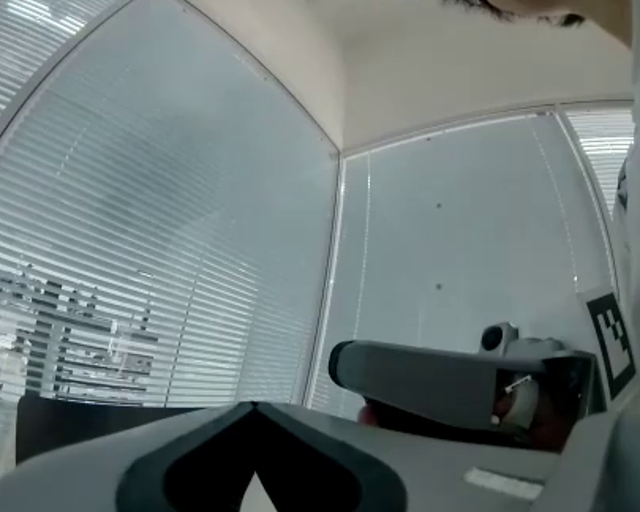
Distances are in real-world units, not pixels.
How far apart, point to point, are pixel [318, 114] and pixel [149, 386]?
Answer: About 1415mm apart.
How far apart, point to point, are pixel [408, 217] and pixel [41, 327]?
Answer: About 1243mm apart.
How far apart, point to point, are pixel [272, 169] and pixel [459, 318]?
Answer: About 861mm apart.
